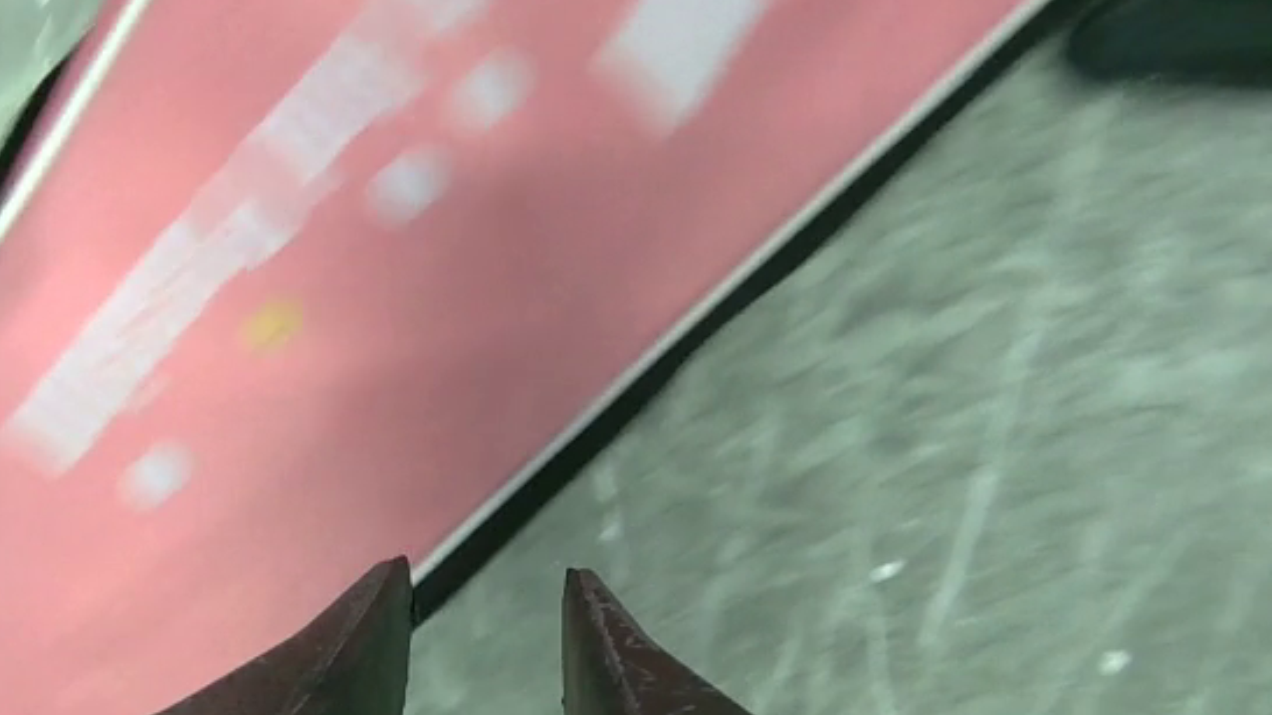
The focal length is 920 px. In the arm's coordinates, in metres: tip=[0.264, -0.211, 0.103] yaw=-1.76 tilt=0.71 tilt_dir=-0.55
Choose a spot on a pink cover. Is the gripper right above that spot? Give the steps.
Pink cover: pixel (404, 178)
Going straight down, the gripper lands at: (404, 472)
Gap right in the picture ≈ 0.001 m
Gap up in the picture ≈ 0.071 m
Picture right, in the arm's axes = (cos(yaw), sin(yaw)) = (cos(-1.76), sin(-1.76)) = (-0.188, -0.982)
Picture up, in the arm's axes = (-sin(yaw), cos(yaw)) = (0.982, -0.188)
Move = gap right × picture right + gap up × picture up = 0.001 × (-0.188, -0.982) + 0.071 × (0.982, -0.188) = (0.070, -0.014) m
Goal = tip + move = (0.264, -0.211) + (0.070, -0.014) = (0.334, -0.225) m
Length of the move = √(0.070² + (-0.014)²) = 0.071 m
Lined up (within 0.02 m)? 0.071 ≥ 0.02, so no
